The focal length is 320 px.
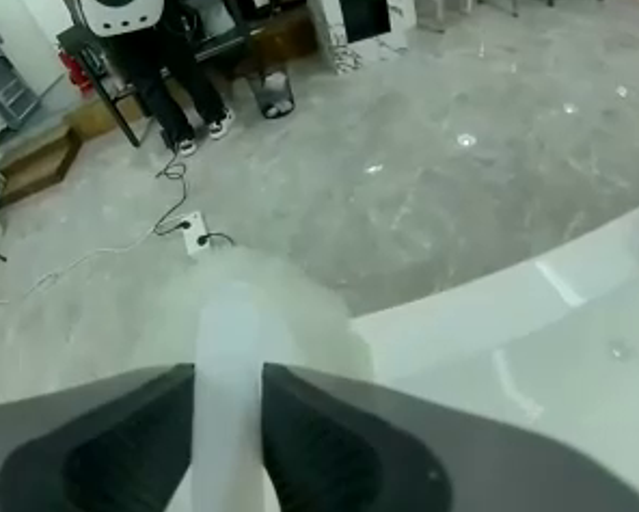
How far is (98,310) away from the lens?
1.098 metres

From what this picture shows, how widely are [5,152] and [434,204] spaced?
11.093 feet

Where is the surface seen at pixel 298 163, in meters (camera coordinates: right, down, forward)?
(-0.079, -0.401, 1.387)

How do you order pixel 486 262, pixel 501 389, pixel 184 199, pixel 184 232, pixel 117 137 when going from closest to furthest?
pixel 501 389 < pixel 486 262 < pixel 184 232 < pixel 184 199 < pixel 117 137

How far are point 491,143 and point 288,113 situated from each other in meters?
0.997

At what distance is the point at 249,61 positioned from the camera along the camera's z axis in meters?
2.016

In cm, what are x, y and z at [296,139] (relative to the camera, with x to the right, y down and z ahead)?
(-9.2, -55.1, 149.3)

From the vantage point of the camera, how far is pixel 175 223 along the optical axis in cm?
130.2

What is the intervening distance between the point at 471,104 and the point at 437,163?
1.461 feet

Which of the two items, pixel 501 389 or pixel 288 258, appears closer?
pixel 501 389

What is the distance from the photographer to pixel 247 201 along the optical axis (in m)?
1.307

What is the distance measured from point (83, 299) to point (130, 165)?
946 mm

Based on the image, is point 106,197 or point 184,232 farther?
point 106,197

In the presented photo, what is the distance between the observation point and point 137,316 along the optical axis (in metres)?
1.056

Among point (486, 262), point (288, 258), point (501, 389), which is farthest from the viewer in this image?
point (288, 258)

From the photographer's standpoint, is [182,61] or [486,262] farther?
[182,61]

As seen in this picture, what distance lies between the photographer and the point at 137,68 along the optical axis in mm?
1222

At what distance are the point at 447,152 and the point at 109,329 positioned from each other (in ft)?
4.809

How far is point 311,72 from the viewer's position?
1884 mm

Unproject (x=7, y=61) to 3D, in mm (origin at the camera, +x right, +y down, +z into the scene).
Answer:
(-2993, -1901, 1896)

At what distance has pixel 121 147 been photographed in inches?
73.12

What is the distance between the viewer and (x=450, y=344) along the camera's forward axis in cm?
31.8

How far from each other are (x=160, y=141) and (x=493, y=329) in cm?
200.9
